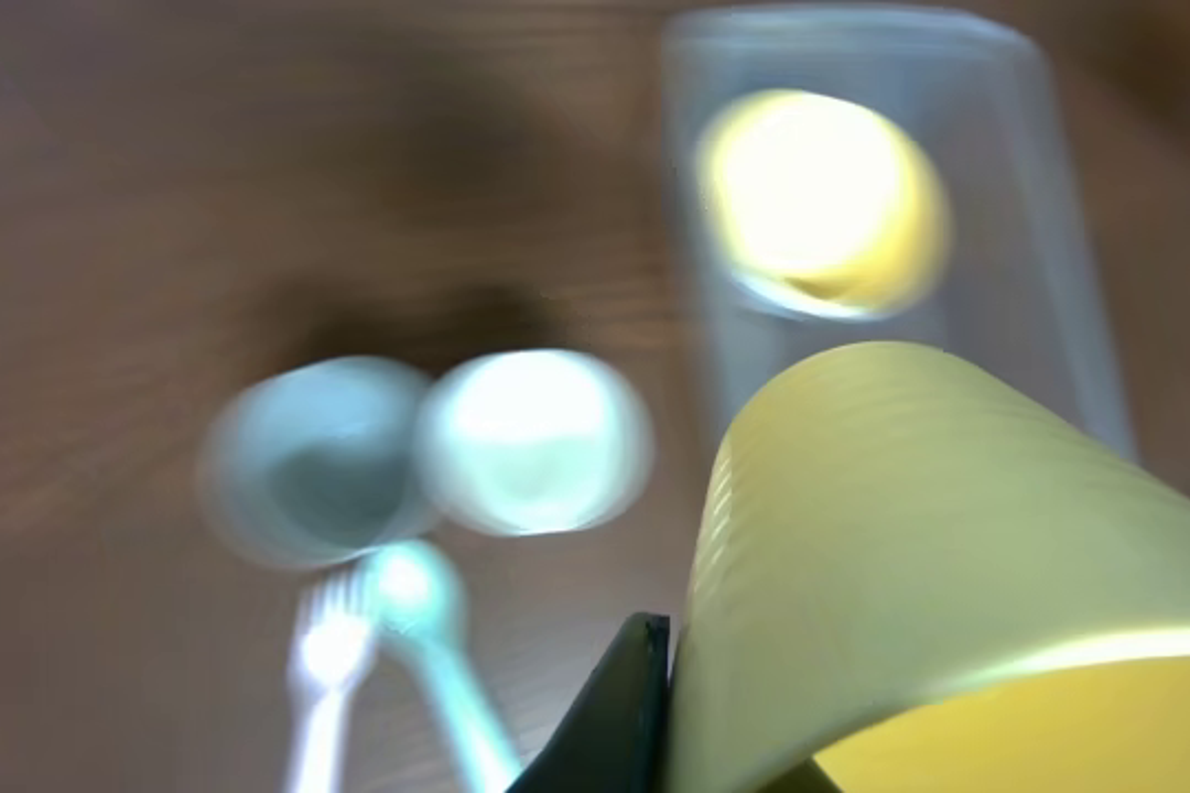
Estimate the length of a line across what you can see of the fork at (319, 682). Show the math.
Real size ≈ 3.1 cm
Edges: (289, 681), (357, 684)
Size in pixels = √((357 − 289)² + (684 − 681)²) = 68 px
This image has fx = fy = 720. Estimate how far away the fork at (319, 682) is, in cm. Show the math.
Distance = focal length × real size / size in pixels = 720 × 3.1 / 68 = 32.8 cm
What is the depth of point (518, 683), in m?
0.36
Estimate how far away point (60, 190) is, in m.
0.34
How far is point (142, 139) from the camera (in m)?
0.35
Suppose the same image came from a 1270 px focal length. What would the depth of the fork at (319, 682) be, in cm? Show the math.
Distance = focal length × real size / size in pixels = 1270 × 3.1 / 68 = 57.9 cm
